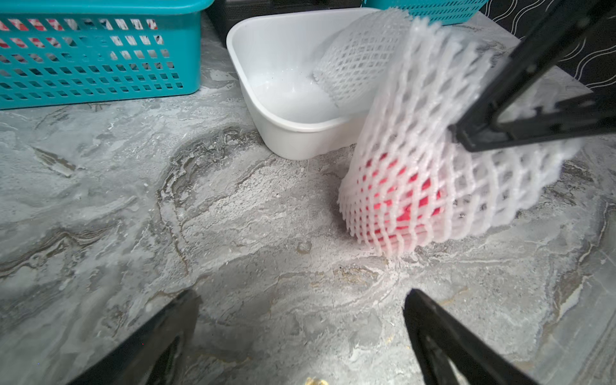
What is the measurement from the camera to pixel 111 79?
0.21m

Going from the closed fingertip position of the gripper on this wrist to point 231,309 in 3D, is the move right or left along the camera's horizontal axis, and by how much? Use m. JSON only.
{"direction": "left", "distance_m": 0.055}

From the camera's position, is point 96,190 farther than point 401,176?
Yes

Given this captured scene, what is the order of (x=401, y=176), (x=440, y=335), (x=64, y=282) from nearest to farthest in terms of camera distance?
(x=440, y=335) < (x=401, y=176) < (x=64, y=282)

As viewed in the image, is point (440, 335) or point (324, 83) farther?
point (324, 83)

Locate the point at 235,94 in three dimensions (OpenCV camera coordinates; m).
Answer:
(-0.084, -0.102, 0.269)

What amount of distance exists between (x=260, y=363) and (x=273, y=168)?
15.4 cm

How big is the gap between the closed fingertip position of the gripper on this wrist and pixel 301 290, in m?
0.09

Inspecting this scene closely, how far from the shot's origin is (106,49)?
18.8 cm

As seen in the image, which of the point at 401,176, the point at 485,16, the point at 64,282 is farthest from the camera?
the point at 485,16

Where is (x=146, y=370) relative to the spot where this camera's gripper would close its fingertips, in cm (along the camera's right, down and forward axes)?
(-4.7, 0.2, -3.1)

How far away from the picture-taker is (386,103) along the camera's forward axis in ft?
0.40

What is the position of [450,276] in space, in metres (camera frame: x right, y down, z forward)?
(0.138, 0.082, 0.201)

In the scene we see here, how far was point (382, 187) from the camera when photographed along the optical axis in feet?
0.44

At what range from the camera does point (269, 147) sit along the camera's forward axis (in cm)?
22.5

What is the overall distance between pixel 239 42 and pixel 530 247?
0.37 metres

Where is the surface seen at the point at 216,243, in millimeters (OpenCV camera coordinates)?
(-74, 49, 185)

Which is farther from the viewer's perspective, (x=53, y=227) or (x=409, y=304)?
(x=53, y=227)

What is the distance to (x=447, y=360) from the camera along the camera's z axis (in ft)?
0.27

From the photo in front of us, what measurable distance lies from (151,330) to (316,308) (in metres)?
0.13

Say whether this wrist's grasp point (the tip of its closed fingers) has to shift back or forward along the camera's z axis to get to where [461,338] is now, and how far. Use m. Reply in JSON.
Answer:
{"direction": "back", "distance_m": 0.026}

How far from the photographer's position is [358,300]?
0.590 ft

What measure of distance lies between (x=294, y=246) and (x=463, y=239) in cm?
17.6

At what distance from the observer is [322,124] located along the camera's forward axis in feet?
0.59

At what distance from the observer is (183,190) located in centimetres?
20.3

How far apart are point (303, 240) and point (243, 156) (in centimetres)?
10.4

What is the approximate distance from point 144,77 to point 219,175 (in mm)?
123
